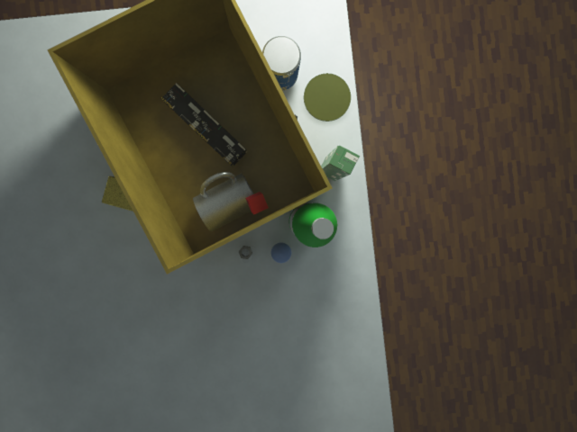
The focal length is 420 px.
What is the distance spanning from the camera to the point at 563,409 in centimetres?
173.7

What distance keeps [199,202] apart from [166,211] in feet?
0.27

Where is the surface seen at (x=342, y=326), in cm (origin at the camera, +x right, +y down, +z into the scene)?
(11.6, 23.8, 91.1)

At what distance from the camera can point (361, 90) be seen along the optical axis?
1.68 m

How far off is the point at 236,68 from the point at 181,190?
28.1 cm

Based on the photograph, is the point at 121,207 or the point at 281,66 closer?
the point at 281,66

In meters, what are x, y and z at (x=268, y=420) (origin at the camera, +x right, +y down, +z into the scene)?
(-0.044, 0.441, 0.910)

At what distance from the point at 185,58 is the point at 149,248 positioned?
0.41 metres

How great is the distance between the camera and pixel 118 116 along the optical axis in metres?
0.86

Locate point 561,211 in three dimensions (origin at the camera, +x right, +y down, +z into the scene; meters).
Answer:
(1.109, -0.016, 1.720)

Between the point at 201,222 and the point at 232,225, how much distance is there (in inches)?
2.55

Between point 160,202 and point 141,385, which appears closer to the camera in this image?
point 160,202

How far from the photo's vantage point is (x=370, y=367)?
0.92 m

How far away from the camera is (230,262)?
35.44 inches

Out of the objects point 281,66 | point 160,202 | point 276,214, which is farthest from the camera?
point 160,202

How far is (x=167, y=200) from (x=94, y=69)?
0.28m

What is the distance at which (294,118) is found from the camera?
2.229 feet

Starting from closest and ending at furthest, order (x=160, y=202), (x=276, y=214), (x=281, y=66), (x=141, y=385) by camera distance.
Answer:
(x=276, y=214) → (x=281, y=66) → (x=160, y=202) → (x=141, y=385)

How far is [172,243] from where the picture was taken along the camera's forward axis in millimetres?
777

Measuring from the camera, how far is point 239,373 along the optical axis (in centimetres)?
90.6

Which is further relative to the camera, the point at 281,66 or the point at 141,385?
the point at 141,385

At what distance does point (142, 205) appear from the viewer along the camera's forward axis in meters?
0.72

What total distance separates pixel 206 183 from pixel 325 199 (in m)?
0.26
